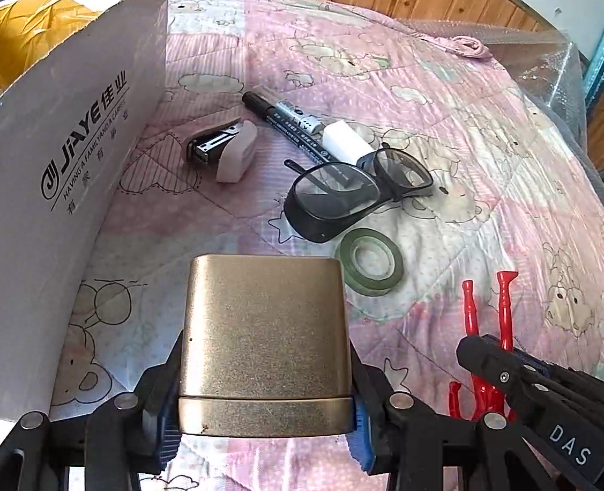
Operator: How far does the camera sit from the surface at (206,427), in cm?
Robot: 7.0 centimeters
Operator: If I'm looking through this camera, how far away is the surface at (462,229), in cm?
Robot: 27.5 centimeters
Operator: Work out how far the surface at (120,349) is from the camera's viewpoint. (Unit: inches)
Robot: 6.0 inches
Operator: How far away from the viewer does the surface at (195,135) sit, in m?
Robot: 0.226 meters
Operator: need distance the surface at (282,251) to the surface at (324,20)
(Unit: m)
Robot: 0.520 meters
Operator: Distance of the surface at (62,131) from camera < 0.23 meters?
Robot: yes
